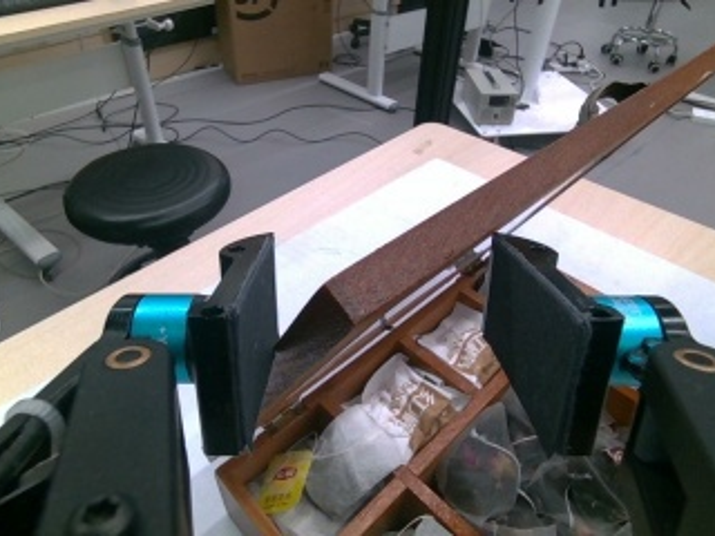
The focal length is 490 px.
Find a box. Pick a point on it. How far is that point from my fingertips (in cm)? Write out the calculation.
Where the fingertips would meet: pixel (384, 294), depth: about 11.2 cm
Box: pixel (275, 39), depth: about 235.2 cm
Forward = object depth - fingertip depth = 235.2 - 11.2 = 224.0 cm
Right of the fingertips: about -31.2 cm
Down from the fingertips: about -111.4 cm
Straight-line distance = sqrt(forward^2 + right^2 + down^2) = sqrt(224.0^2 + (-31.2)^2 + (-111.4)^2) = 252.1 cm
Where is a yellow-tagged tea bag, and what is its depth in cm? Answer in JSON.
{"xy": [284, 476], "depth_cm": 23.5}
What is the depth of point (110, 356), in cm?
6.9
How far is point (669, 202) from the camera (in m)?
1.643
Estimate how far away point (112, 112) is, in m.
2.209
